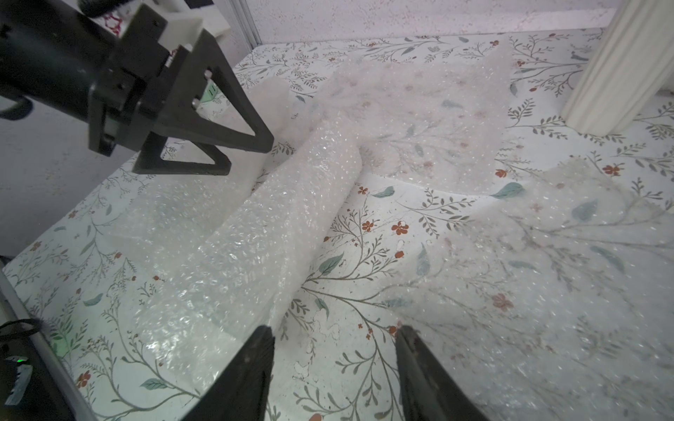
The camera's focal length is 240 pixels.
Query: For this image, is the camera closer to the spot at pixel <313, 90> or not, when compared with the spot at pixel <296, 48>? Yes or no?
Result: Yes.
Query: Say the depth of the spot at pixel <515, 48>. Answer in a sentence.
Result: In camera coordinates, the spot at pixel <515, 48> has a depth of 39.5 centimetres.
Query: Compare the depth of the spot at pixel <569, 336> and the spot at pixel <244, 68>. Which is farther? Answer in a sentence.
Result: Between the spot at pixel <569, 336> and the spot at pixel <244, 68>, the object deeper in the scene is the spot at pixel <244, 68>.
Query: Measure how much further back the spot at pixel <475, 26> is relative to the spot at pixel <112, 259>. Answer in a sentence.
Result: In this image, the spot at pixel <475, 26> is behind the spot at pixel <112, 259> by roughly 14.8 centimetres.
